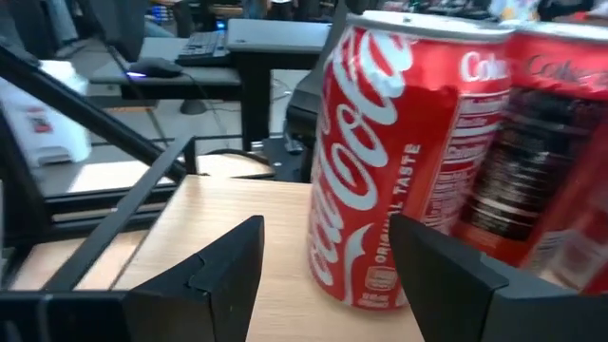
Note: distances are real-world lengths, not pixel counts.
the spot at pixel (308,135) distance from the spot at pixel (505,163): 292mm.
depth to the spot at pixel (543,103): 107mm.
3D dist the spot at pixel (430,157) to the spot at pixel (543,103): 47mm.
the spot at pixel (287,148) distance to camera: 537mm.
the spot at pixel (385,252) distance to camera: 126mm.
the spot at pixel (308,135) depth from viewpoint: 400mm.
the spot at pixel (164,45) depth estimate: 921mm.
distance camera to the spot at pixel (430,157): 103mm.
